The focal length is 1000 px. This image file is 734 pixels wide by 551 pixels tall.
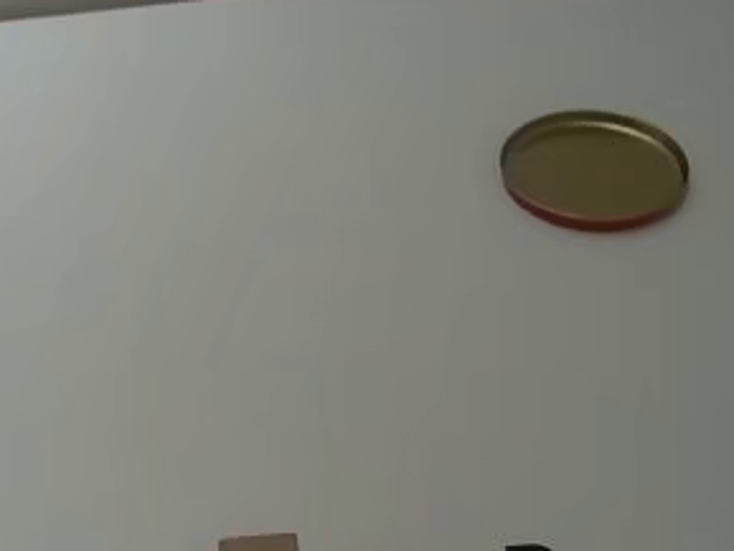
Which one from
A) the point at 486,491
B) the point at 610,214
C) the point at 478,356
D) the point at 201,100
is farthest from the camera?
the point at 201,100

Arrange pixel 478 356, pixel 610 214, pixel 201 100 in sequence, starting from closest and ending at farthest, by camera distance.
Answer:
pixel 478 356, pixel 610 214, pixel 201 100

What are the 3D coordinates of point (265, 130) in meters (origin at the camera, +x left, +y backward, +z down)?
(0.039, -0.383, -0.055)

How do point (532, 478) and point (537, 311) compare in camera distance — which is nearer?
point (532, 478)

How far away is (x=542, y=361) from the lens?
1.013ft

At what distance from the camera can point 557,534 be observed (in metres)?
0.268

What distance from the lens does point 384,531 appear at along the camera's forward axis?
0.881 feet

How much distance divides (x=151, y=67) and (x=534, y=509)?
0.803 ft

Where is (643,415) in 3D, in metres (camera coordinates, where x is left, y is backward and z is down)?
(-0.079, -0.296, 0.041)

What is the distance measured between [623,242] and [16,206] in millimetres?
214

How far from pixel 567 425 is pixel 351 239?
0.098 m

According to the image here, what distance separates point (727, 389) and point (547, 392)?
0.052 meters

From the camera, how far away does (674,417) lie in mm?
295

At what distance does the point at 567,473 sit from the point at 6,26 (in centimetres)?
31.5

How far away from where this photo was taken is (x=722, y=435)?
29.1cm

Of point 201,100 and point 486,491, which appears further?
point 201,100

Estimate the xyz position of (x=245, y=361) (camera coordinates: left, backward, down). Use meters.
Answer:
(0.038, -0.309, 0.027)

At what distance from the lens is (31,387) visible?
0.994 feet

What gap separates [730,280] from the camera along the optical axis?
1.088 ft

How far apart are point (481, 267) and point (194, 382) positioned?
0.334ft

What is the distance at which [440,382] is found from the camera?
303mm

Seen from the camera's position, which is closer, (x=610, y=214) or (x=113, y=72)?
(x=610, y=214)

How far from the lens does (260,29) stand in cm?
42.9
